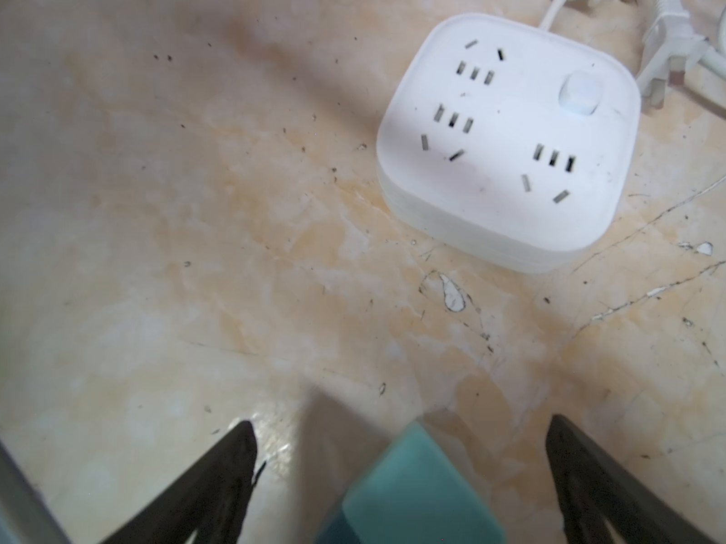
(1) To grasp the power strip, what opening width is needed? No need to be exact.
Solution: 98 mm
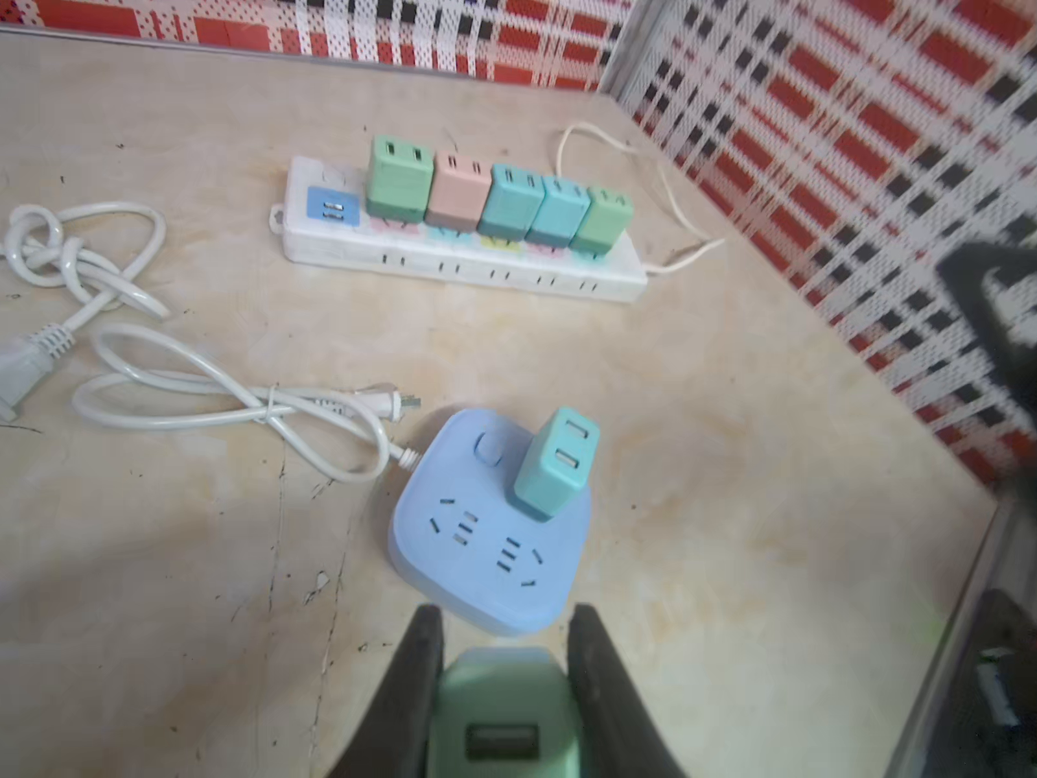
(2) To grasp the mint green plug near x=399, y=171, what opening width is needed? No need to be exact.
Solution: 42 mm
